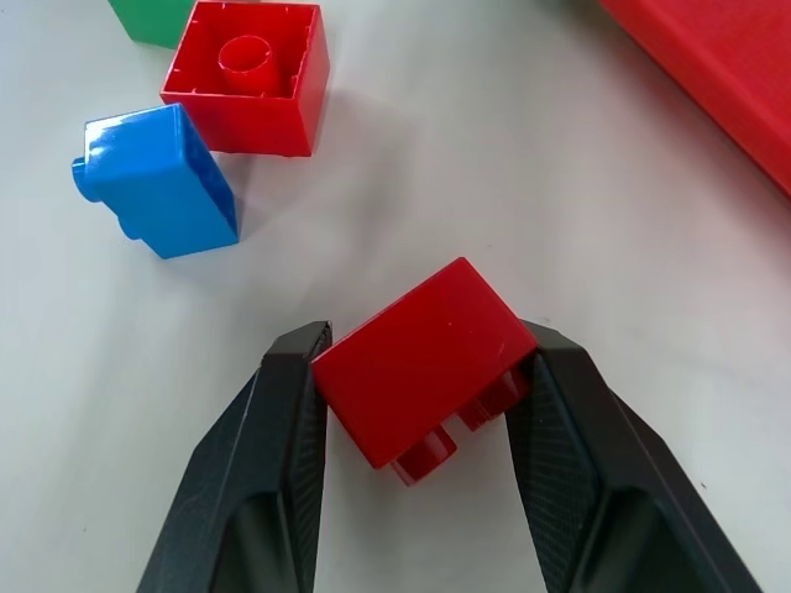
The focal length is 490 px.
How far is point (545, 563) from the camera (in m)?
0.072
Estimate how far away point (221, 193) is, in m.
0.108
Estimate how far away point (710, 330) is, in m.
0.109
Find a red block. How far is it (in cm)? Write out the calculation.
Pixel: (425, 351)
Opposite edges: (348, 433), (511, 311)
Size in the image = sqrt((511 - 348)^2 + (433 - 311)^2) = 204 px
True size: about 3.2 cm
Distance = focal length * true size / size in the image = 490 * 3.2 / 204 = 7.7 cm
